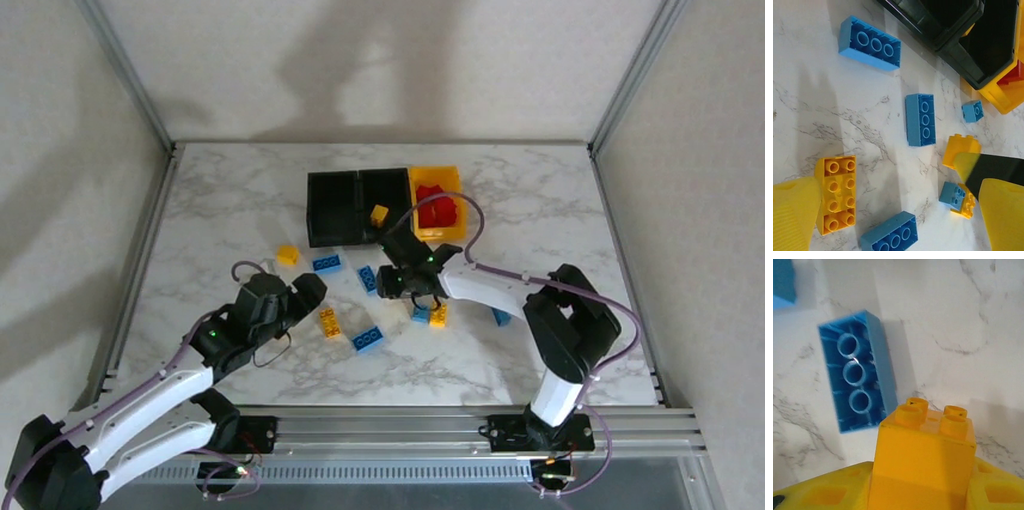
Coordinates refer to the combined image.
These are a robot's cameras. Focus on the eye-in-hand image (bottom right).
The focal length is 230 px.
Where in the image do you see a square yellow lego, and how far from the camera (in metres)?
(924, 458), 0.071 metres

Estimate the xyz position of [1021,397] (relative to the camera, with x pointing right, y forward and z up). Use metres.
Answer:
(0.068, 0.123, -0.007)

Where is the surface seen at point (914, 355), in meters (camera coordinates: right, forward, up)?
(0.010, 0.142, 0.018)

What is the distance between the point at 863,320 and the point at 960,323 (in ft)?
0.183

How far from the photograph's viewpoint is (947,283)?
0.134m

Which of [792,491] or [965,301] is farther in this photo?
[965,301]

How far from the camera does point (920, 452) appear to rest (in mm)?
71

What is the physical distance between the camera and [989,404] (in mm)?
129

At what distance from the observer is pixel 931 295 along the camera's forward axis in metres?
0.137

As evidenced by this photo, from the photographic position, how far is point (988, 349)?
128mm

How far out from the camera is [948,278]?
5.26 inches

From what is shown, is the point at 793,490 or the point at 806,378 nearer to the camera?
the point at 793,490

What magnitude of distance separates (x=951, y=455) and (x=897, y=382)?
0.081 meters

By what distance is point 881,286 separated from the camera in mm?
147

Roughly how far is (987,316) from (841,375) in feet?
0.296

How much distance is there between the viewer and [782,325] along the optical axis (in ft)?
0.562

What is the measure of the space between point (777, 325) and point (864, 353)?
8.4 cm
